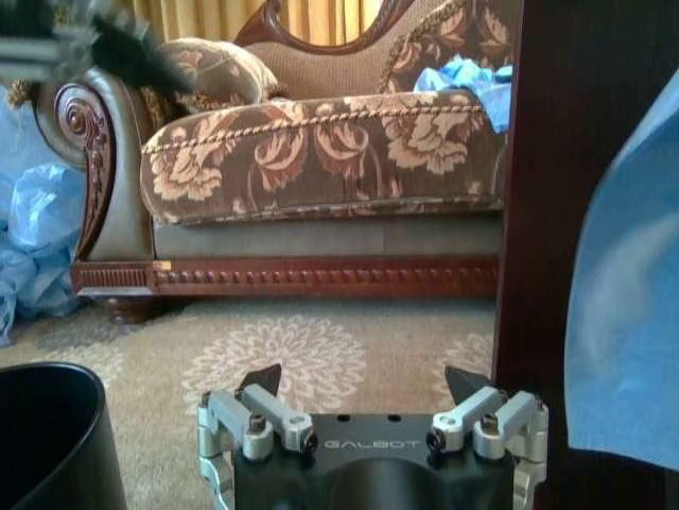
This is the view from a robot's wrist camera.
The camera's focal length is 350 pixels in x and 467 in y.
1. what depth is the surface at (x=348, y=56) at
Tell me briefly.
About 1652 millimetres from the camera.
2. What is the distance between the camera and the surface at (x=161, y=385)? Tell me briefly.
Approximately 799 millimetres.
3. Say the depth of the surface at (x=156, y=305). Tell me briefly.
1124 millimetres.
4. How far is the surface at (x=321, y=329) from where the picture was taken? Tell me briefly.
Roughly 982 millimetres.
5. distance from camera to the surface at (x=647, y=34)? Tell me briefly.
I'd say 465 millimetres.
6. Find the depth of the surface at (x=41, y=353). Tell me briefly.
Looks like 938 millimetres.
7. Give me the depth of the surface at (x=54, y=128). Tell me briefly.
It's roughly 936 millimetres from the lens.
